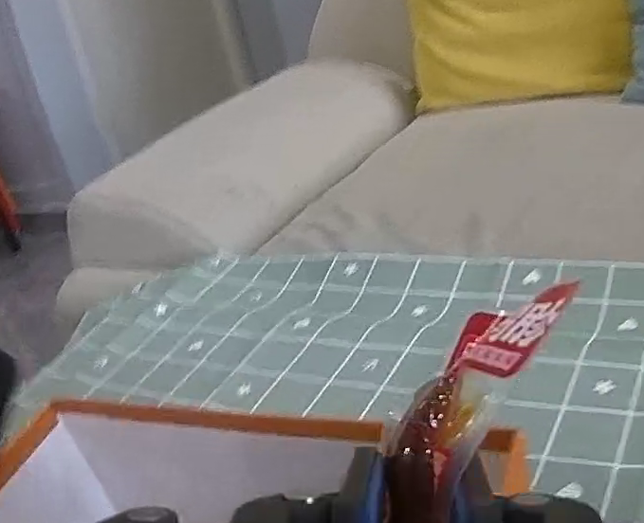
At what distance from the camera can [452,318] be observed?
1.950 feet

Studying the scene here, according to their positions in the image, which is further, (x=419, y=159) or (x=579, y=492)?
(x=419, y=159)

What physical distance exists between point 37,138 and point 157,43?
2.101 ft

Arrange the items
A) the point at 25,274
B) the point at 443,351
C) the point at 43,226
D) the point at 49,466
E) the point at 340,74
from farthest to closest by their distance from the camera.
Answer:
the point at 43,226 → the point at 25,274 → the point at 340,74 → the point at 443,351 → the point at 49,466

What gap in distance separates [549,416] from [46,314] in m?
1.764

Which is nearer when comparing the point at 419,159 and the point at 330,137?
the point at 419,159

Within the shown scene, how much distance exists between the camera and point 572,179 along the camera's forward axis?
0.745 m

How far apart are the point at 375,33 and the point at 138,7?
163.1cm

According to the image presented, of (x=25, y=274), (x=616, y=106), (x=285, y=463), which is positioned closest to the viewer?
(x=285, y=463)

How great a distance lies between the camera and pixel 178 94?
9.136ft

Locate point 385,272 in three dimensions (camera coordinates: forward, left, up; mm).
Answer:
(695, -62, -11)

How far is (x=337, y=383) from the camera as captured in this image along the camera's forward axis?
55.6cm

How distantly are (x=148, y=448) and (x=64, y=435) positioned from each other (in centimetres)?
6.5

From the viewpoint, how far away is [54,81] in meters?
2.261

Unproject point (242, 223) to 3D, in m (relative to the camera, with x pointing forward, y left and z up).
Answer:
(0.892, 0.100, 0.048)

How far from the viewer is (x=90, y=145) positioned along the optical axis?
94.65 inches

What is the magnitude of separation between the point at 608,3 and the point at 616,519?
809 millimetres

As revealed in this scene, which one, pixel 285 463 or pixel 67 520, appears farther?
pixel 67 520

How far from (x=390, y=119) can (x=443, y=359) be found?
0.679 meters

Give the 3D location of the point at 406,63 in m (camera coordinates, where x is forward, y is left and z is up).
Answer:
(1.228, -0.144, 0.354)

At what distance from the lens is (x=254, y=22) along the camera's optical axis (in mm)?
2888

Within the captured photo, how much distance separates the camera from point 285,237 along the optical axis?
844 millimetres

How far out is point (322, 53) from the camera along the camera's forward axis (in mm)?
1349
